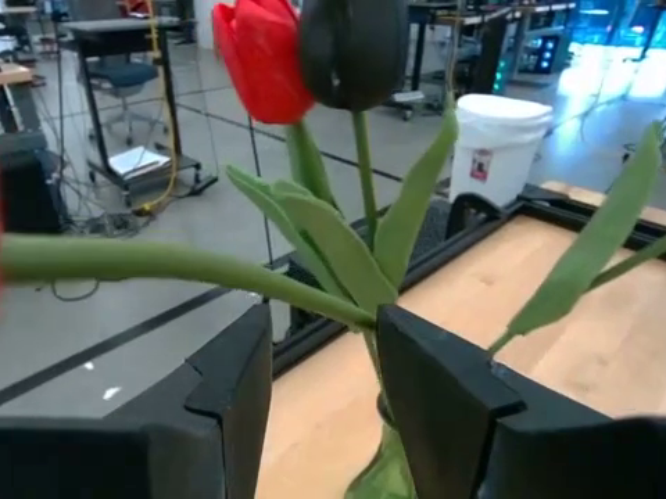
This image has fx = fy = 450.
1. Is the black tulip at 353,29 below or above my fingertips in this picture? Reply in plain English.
In the picture, the black tulip at 353,29 is above the fingertips.
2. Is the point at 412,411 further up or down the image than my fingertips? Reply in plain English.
The point at 412,411 is further down in the image.
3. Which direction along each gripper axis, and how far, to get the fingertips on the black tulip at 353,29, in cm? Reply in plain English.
The black tulip at 353,29 is 1.0 cm to the right, 7.3 cm up and 5.3 cm forward.
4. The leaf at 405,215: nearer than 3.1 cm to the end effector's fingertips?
no
